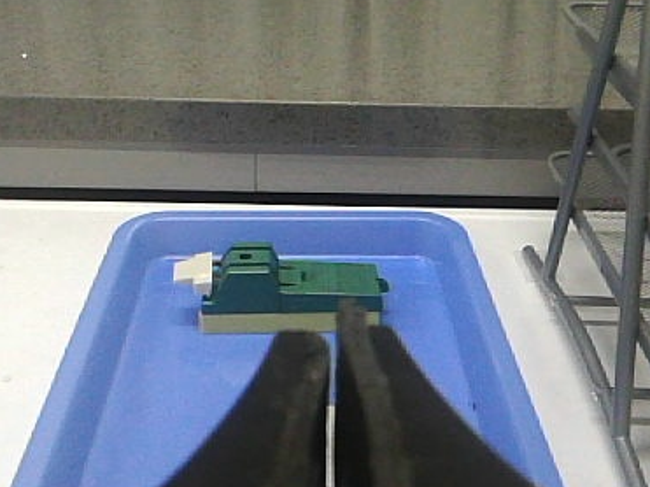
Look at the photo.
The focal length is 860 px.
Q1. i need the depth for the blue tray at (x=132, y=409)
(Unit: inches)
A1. It's about 20 inches away.

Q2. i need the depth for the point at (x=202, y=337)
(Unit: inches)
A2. It's about 22 inches away.

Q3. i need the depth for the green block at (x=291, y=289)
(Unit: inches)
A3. It's about 22 inches away.

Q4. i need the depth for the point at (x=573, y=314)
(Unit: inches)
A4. It's about 22 inches away.

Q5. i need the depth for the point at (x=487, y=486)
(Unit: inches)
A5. It's about 3 inches away.

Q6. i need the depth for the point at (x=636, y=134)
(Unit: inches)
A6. It's about 17 inches away.

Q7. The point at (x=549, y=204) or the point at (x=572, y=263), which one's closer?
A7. the point at (x=572, y=263)

